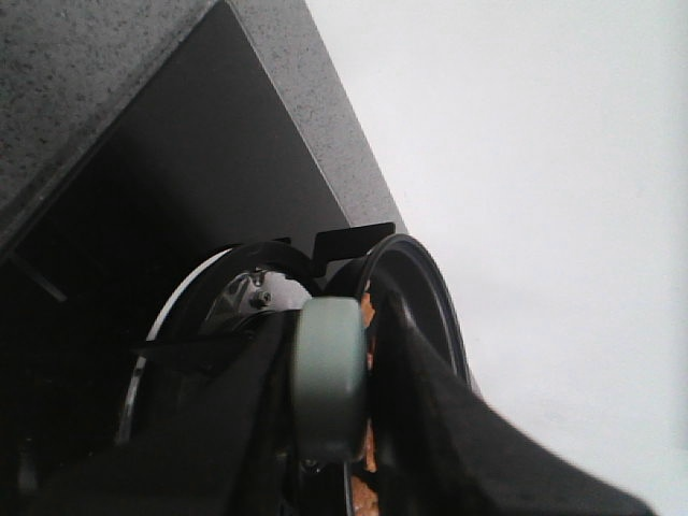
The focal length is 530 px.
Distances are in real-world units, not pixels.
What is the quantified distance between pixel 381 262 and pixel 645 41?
0.801 feet

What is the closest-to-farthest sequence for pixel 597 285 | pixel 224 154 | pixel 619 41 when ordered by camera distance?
pixel 224 154 → pixel 619 41 → pixel 597 285

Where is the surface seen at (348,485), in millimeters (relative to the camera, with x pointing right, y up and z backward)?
(1, -79, -167)

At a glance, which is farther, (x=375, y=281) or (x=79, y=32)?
(x=375, y=281)

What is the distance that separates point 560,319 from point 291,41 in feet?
1.378

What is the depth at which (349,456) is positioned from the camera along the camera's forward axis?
103 millimetres

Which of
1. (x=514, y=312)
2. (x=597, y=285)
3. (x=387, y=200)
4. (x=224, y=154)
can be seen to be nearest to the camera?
(x=224, y=154)

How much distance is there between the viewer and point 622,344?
589mm

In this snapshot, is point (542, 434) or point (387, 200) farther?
point (542, 434)

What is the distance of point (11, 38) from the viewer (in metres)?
0.177

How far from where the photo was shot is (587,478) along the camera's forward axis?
63mm

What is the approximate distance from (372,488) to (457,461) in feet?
0.529

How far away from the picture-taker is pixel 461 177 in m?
0.467

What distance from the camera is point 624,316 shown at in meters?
0.556

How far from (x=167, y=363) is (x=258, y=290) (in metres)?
0.078

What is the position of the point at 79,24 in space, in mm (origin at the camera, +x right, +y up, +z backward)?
(-101, 80, -203)

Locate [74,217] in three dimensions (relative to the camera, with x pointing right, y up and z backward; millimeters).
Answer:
(-96, 6, -189)

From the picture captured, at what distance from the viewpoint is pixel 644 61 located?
0.357 meters

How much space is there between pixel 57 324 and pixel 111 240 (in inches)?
1.46

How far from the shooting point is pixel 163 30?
0.245m

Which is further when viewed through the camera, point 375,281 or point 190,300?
point 375,281

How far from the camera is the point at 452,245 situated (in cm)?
53.6
